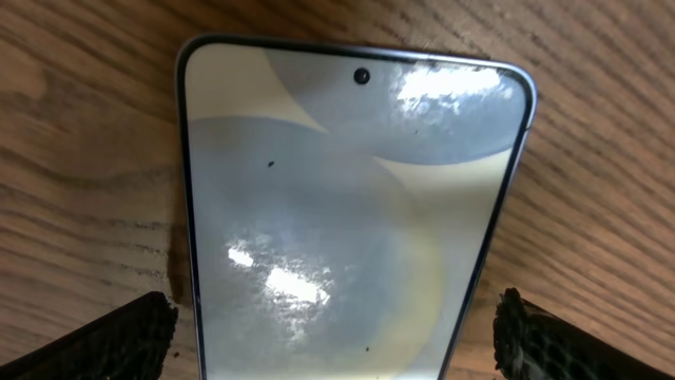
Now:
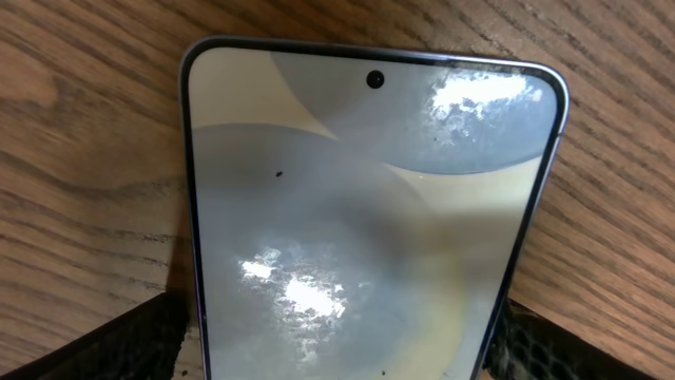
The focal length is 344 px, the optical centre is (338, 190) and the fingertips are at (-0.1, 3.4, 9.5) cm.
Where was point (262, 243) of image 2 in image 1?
[254, 229]
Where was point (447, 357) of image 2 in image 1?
[425, 330]
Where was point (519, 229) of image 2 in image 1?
[491, 215]
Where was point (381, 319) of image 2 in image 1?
[365, 299]
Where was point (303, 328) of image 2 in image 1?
[292, 309]
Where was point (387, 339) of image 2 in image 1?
[371, 318]
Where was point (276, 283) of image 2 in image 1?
[268, 266]
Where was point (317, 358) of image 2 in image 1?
[306, 336]
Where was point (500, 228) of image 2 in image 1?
[474, 214]
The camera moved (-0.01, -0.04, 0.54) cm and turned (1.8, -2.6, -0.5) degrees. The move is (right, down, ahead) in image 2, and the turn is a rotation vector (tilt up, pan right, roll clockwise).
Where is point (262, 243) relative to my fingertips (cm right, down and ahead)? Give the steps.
Match in image 1: (254, 229)
Lens distortion: small
Without the rotation = (254, 229) rotated by (-1.8, 2.6, 0.5) degrees = (270, 239)
Parallax in x = 270 - 262 = 8 px, too small to triangulate
Depth by eye ≈ 7.8 cm
Right of the camera = (x - centre x) * depth / focal length = (262 - 338) * 7.8 / 344 = -1.7 cm
Down from the camera = (y - centre y) * depth / focal length = (243 - 190) * 7.8 / 344 = 1.2 cm
From the fingertips = (right, down, depth) - fingertips = (-1.7, 1.2, 7.8) - (-0.1, 3.4, 9.5) = (-1.6, -2.2, -1.7) cm
Between the fingers? no
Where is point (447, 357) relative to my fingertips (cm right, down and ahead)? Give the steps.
Match in image 1: (425, 330)
Lens distortion: small, but the shift is too small to rely on once the turn is undone
Depth by eye ≈ 9.1 cm
Right of the camera = (x - centre x) * depth / focal length = (447 - 338) * 9.1 / 344 = 2.9 cm
Down from the camera = (y - centre y) * depth / focal length = (357 - 190) * 9.1 / 344 = 4.4 cm
From the fingertips = (right, down, depth) - fingertips = (2.9, 4.4, 9.1) - (-0.1, 3.4, 9.5) = (3.0, 1.0, -0.4) cm
Between the fingers? maybe
